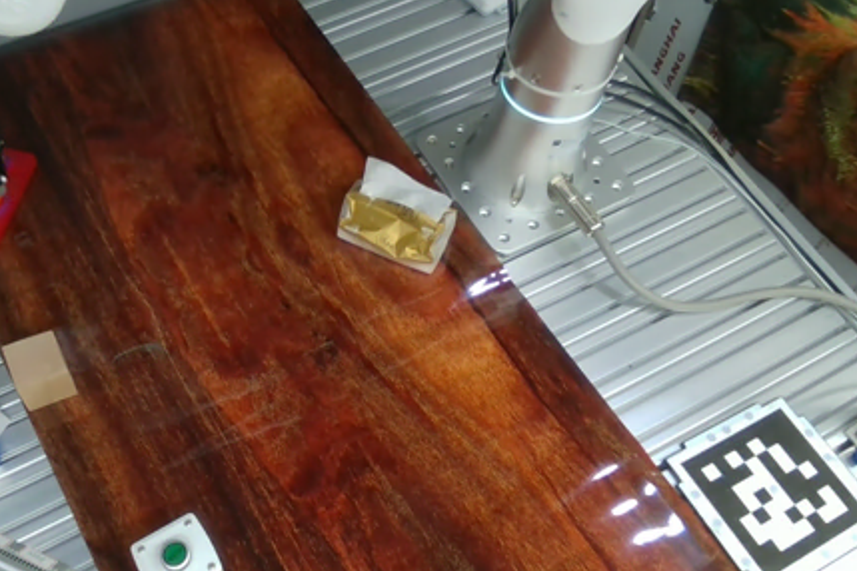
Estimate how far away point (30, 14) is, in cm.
80.8
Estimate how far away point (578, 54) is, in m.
0.99
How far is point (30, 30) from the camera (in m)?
0.82
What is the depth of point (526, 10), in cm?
100.8
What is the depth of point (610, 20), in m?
0.95
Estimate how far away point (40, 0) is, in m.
0.80
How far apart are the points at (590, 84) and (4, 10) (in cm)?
62.6
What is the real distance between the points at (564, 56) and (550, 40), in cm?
2.4
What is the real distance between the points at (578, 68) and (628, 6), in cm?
9.1
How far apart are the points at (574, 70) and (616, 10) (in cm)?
8.8
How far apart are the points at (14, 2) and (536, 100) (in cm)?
58.0
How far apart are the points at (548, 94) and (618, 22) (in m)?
0.12
